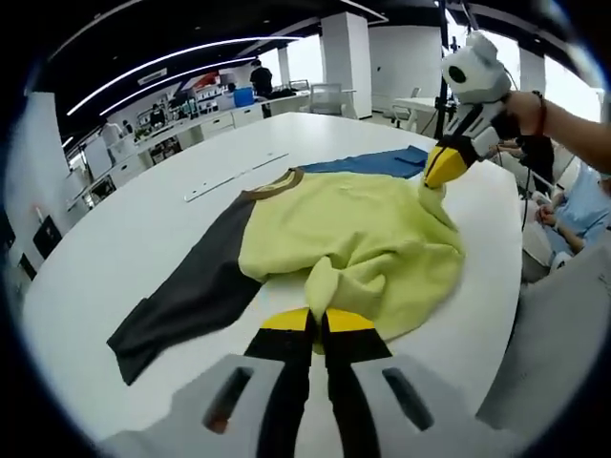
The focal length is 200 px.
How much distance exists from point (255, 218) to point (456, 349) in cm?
31.9

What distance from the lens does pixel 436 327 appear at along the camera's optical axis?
154 millimetres

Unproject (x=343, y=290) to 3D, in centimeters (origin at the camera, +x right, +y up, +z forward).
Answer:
(1.9, -4.4, 12.9)

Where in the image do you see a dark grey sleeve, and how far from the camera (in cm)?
[191, 296], 19.6 cm

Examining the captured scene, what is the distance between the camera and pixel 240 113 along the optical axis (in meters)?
2.03

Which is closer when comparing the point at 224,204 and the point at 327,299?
the point at 327,299

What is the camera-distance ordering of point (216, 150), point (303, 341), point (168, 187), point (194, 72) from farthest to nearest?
1. point (194, 72)
2. point (216, 150)
3. point (168, 187)
4. point (303, 341)

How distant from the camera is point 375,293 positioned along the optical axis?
0.15 m

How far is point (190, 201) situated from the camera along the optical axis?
379 mm

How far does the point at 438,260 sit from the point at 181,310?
29.4 centimetres

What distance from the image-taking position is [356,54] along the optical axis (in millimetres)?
3049

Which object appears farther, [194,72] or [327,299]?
[194,72]

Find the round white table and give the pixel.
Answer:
(115, 219)

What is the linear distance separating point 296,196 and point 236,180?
17.6 cm

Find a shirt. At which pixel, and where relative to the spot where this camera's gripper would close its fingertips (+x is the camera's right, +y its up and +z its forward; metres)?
(353, 224), offset (0.056, 0.050, 0.148)

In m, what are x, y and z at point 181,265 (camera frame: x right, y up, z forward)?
(-0.191, -0.060, 0.241)

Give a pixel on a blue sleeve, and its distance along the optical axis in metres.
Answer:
(372, 162), 0.432 metres

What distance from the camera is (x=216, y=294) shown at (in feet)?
0.66

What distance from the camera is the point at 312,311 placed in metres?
0.11

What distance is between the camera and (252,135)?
29.08 inches

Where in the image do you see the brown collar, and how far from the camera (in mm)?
(277, 183), 385 mm

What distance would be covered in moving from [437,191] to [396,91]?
5117 mm
